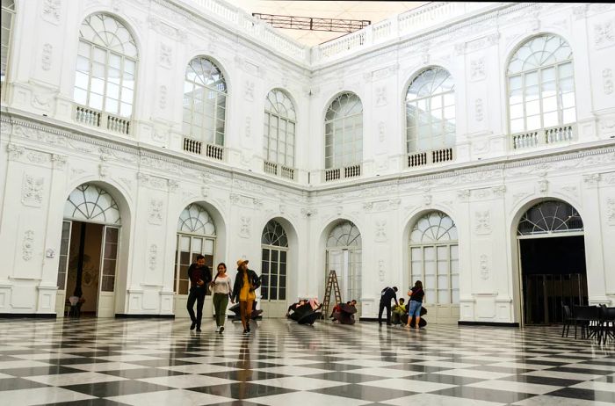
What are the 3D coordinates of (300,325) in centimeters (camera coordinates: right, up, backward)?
(-19, -314, -1454)

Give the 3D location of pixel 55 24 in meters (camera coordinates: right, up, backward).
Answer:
(-6.64, 4.72, -14.95)

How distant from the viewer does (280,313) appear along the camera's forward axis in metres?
20.9

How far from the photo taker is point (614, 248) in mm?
14898

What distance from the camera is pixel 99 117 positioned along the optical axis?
15953 millimetres

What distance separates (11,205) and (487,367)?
477 inches

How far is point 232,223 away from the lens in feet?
62.3

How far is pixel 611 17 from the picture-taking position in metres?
15.8

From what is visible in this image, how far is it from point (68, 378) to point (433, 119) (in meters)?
17.1

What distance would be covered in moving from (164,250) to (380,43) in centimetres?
1077

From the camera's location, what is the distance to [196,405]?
3025 millimetres

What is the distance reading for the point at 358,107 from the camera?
21531 mm

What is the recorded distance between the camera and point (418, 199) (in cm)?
1900

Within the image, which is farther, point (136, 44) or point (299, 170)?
point (299, 170)

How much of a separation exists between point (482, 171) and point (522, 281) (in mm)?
3531

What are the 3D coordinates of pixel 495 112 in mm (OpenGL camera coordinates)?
(5899, 2846, -17734)

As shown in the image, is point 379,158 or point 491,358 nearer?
point 491,358

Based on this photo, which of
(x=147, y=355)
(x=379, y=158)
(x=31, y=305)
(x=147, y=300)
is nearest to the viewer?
(x=147, y=355)

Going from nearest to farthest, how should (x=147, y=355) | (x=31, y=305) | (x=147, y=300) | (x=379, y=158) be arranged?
(x=147, y=355) < (x=31, y=305) < (x=147, y=300) < (x=379, y=158)

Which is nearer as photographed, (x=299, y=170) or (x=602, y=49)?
(x=602, y=49)

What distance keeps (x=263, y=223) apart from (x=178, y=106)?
5.01 m

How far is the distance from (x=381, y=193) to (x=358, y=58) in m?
5.40

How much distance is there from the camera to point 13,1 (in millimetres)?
14227
